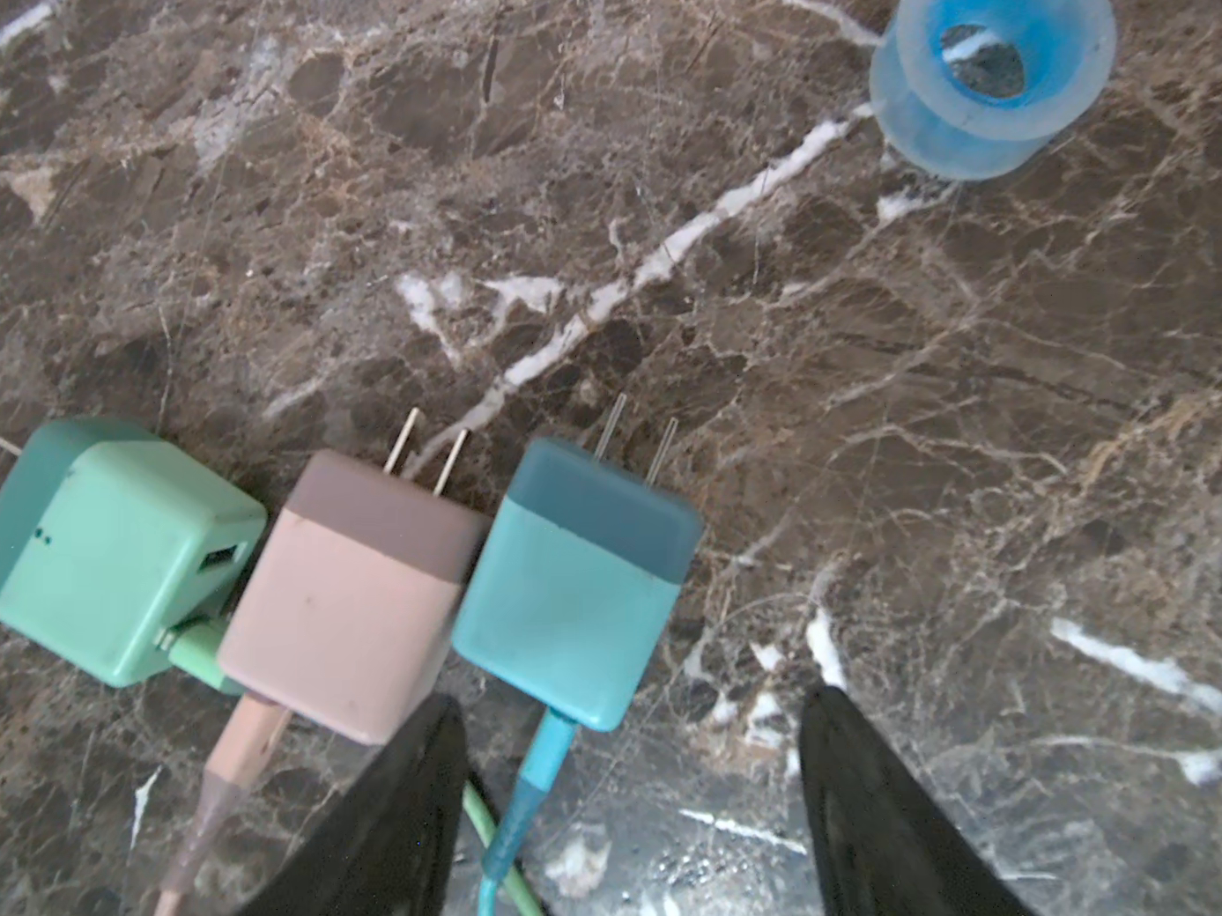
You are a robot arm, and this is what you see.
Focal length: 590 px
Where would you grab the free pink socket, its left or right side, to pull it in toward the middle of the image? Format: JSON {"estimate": "right"}
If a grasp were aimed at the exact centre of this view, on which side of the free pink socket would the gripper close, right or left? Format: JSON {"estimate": "right"}
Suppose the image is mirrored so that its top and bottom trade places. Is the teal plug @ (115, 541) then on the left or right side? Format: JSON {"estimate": "left"}
